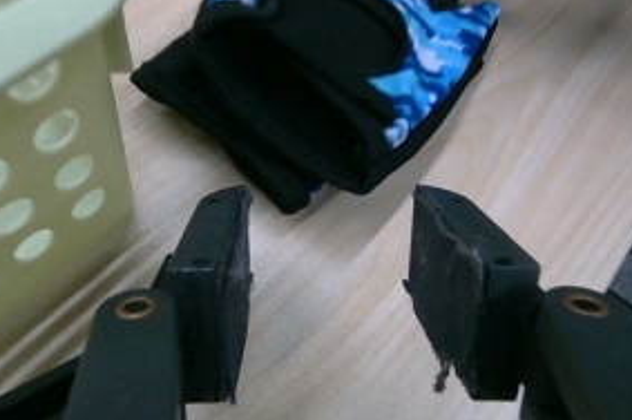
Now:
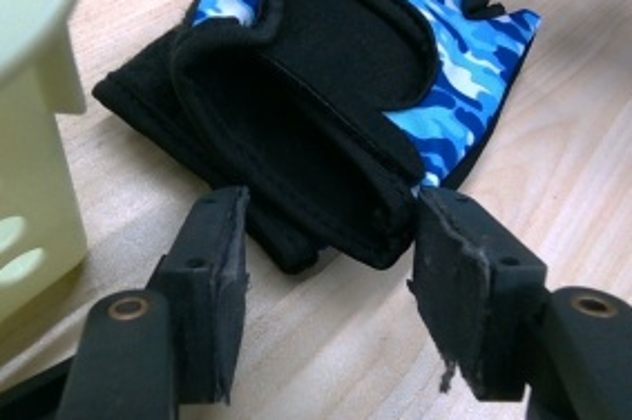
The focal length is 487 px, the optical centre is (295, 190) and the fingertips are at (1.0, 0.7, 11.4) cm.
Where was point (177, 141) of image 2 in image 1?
[197, 111]
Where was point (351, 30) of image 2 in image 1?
[336, 16]
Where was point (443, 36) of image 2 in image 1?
[413, 23]
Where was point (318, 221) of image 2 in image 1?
[310, 161]
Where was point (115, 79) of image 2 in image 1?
[147, 67]
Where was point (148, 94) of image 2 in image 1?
[173, 76]
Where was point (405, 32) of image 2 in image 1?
[381, 19]
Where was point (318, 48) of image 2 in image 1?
[309, 28]
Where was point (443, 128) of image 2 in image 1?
[413, 87]
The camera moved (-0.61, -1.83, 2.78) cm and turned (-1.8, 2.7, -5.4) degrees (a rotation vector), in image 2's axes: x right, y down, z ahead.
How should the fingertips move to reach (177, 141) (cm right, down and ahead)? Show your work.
In image 1: (197, 111)
Lens distortion: small
Without the rotation = (197, 111) rotated by (1.8, -2.7, 5.4) degrees = (181, 84)
Parallax in y = 84 − 141 = -57 px
Pixels from centre = 84 − 190 = -106 px
Depth = (focal length × move down − pixels from centre × move ahead) ÷ parallax = (487 × (-1.83) − (-106) × 2.78) ÷ (-57) = (-891.21 − (-294.68)) ÷ (-57) = -596.53 ÷ (-57) = 10.5 cm
Right of the camera = (x − centre x) × depth ÷ focal length = (177 − 295) × 10.5 ÷ 487 = -2.5 cm
Down from the camera = (y − centre y) × depth ÷ focal length = (141 − 190) × 10.5 ÷ 487 = -1.1 cm
From the fingertips = (right, down, depth) − fingertips = (-2.5, -1.1, 10.5) − (1.0, 0.7, 11.4) = (-3.5, -1.8, -0.9) cm
Would the fingertips close on that exact spot? no
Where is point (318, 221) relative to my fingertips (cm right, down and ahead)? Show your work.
In image 1: (310, 161)
Lens distortion: small
Without the rotation = (310, 161) rotated by (1.8, -2.7, 5.4) degrees = (290, 146)
Parallax in y = 146 − 221 = -75 px
Pixels from centre = 146 − 190 = -44 px
Depth = (focal length × move down − pixels from centre × move ahead) ÷ parallax = (487 × (-1.83) − (-44) × 2.78) ÷ (-75) = (-891.21 − (-122.32)) ÷ (-75) = -768.89 ÷ (-75) = 10.3 cm
Right of the camera = (x − centre x) × depth ÷ focal length = (318 − 295) × 10.3 ÷ 487 = 0.5 cm
Down from the camera = (y − centre y) × depth ÷ focal length = (221 − 190) × 10.3 ÷ 487 = 0.7 cm
From the fingertips = (right, down, depth) − fingertips = (0.5, 0.7, 10.3) − (1.0, 0.7, 11.4) = (-0.5, 0.0, -1.1) cm
Would the fingertips close on that exact spot? yes
